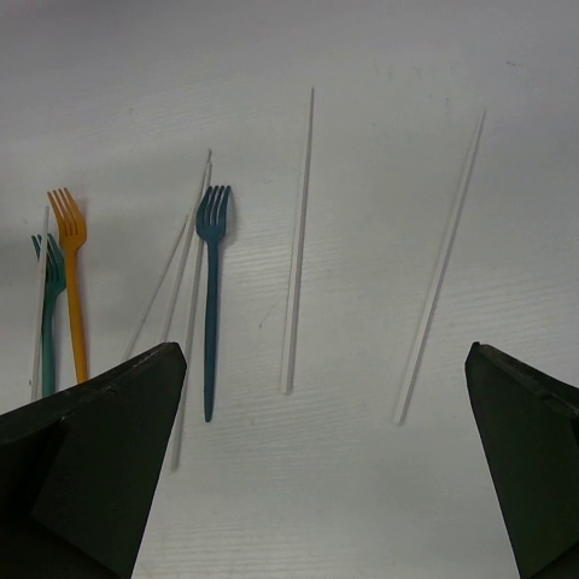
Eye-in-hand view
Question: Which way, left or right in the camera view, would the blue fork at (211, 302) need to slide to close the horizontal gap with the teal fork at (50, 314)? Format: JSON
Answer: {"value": "left"}

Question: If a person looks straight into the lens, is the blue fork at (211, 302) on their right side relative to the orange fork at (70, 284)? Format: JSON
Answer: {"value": "no"}

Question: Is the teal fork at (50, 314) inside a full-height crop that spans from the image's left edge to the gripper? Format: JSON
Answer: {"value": "yes"}

